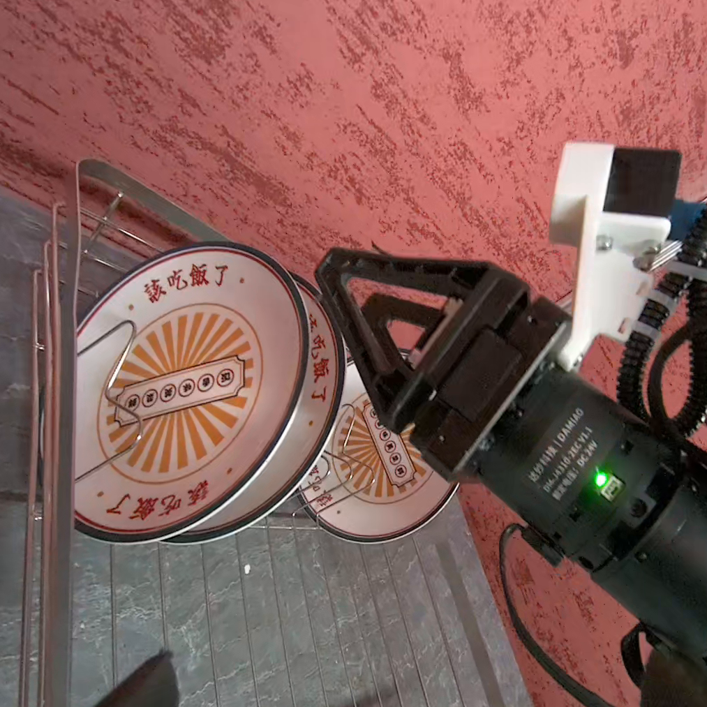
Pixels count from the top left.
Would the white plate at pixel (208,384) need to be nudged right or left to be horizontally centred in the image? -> right
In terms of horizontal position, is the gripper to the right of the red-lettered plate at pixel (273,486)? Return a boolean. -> true
